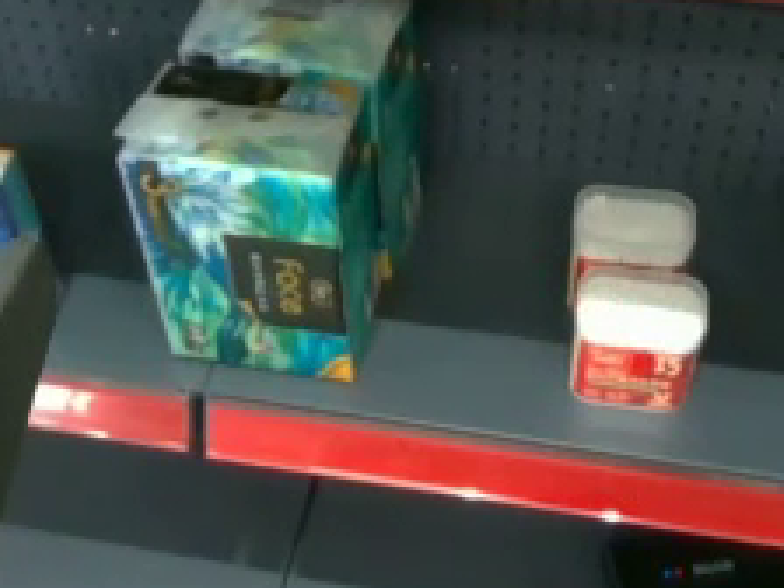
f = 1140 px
Q: how wide is the teal box @ (x=246, y=152), more than 300 mm?
A: No.
Q: please estimate depth for the teal box @ (x=246, y=152)
A rough figure will do. Tell me briefly.
A: Around 636 mm.
